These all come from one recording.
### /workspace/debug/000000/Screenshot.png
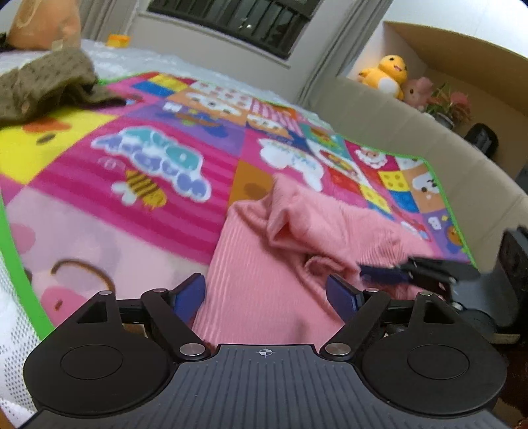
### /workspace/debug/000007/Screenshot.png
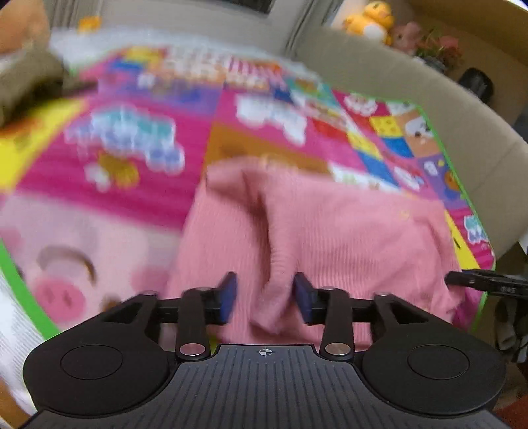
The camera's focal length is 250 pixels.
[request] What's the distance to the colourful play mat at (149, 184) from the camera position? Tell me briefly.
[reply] Roughly 212 mm.
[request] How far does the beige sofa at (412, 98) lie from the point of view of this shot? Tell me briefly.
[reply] Estimated at 691 mm.
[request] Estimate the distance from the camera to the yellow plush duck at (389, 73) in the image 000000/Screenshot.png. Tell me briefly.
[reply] It's roughly 1200 mm from the lens.
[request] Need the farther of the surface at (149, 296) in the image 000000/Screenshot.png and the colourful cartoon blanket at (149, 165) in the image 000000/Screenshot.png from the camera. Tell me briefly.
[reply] the colourful cartoon blanket at (149, 165) in the image 000000/Screenshot.png
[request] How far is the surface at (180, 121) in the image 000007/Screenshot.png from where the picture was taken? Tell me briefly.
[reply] 297 mm, roughly.
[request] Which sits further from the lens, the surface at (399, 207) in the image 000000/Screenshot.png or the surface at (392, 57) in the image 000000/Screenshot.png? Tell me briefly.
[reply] The surface at (392, 57) in the image 000000/Screenshot.png is further.
